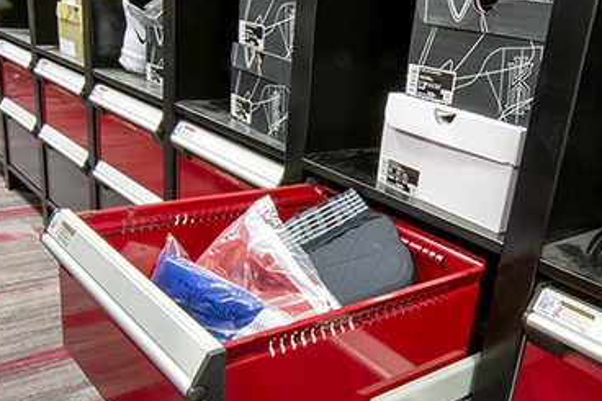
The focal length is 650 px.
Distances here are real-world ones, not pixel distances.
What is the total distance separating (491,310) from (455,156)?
0.87ft

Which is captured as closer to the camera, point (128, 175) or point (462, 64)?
point (462, 64)

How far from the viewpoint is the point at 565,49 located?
85cm

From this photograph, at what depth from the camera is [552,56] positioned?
34.2 inches

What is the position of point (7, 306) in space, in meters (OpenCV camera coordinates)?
(-0.97, 0.36, 2.22)

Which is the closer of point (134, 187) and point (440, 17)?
point (440, 17)

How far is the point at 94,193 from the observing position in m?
2.39

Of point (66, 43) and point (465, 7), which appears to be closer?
point (465, 7)

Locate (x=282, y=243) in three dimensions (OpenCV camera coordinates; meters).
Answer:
(-0.03, 0.07, 1.07)

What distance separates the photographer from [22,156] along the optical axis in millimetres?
3127

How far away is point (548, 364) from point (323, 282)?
15.0 inches

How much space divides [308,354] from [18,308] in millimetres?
1717

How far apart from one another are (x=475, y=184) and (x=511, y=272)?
6.6 inches

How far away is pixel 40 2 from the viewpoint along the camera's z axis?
8.61 feet

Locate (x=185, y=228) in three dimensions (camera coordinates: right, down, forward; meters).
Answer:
(-0.20, 0.05, 1.16)

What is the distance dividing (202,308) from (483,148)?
1.64 ft

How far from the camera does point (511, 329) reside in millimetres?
968

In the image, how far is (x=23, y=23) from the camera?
127 inches

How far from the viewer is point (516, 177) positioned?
982 millimetres

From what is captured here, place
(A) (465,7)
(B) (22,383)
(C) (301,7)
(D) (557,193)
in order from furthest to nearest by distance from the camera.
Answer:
(B) (22,383), (C) (301,7), (A) (465,7), (D) (557,193)

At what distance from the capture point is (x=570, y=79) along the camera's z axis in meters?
0.85

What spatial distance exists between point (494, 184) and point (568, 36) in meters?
0.26

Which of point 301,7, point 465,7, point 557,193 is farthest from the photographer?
point 301,7
